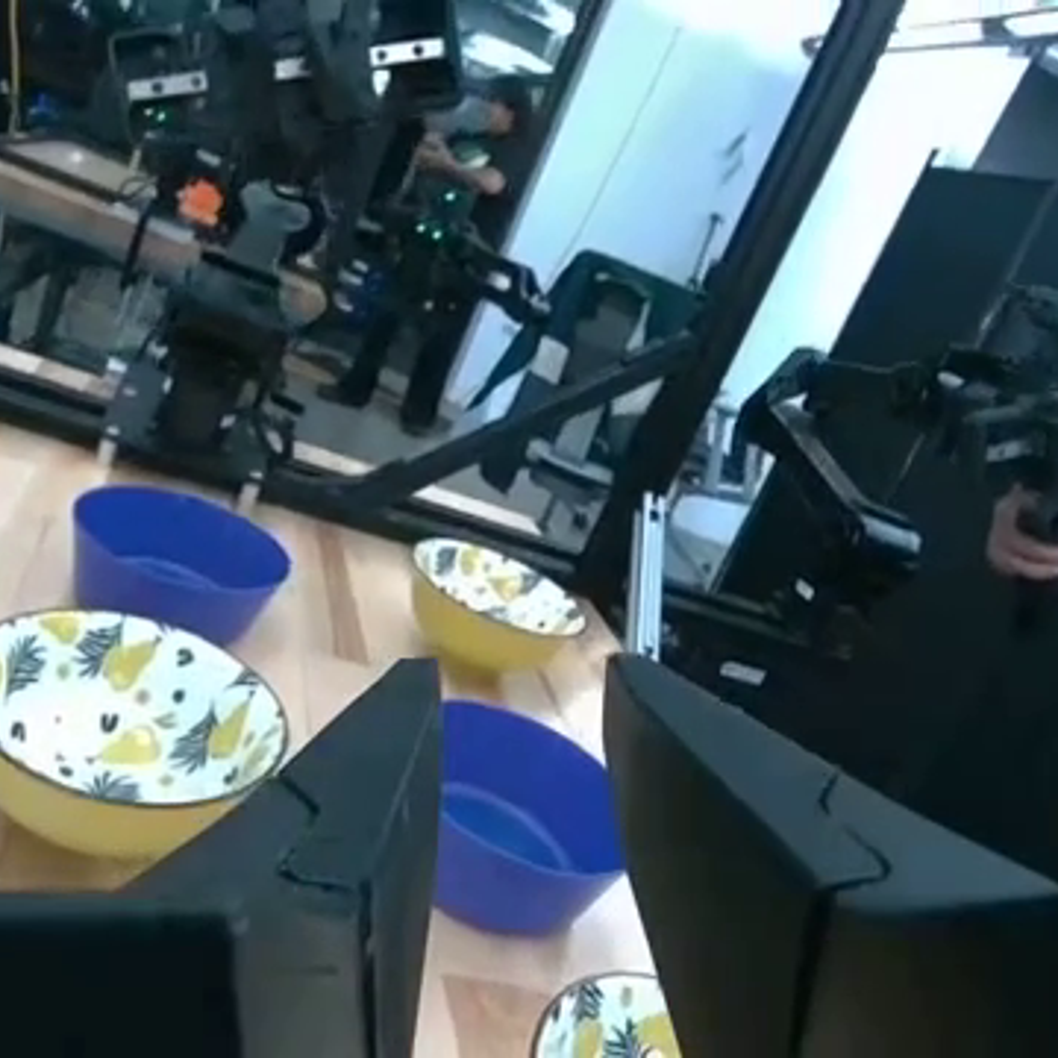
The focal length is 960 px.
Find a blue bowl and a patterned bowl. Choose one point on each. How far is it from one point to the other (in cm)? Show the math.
Blue bowl: at (180, 539), depth ≈ 58.7 cm
Patterned bowl: at (127, 724), depth ≈ 40.8 cm
Gap in the image plane ≈ 8.4 cm
Depth gap = 58.7 - 40.8 = 17.9 cm
Straight-line distance = sqrt(gap in the image plane^2 + depth gap^2) = sqrt(8.4^2 + 17.9^2) = 19.8 cm
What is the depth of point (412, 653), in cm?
62.0
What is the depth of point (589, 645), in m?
0.766
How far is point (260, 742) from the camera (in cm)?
38.2
